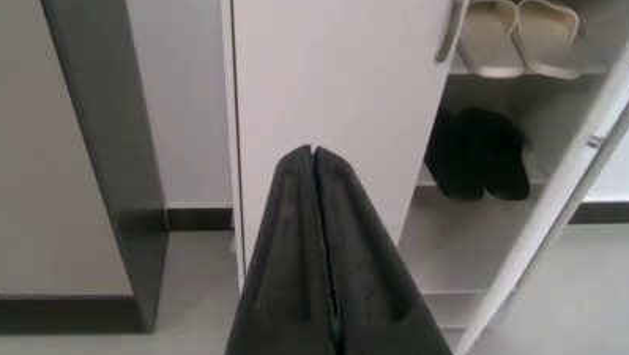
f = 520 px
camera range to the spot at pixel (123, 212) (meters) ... 0.735
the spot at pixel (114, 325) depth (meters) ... 0.915
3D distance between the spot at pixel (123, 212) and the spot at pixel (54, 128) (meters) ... 0.194
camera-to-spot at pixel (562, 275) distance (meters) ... 1.119
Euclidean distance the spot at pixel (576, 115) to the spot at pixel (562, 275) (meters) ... 0.509
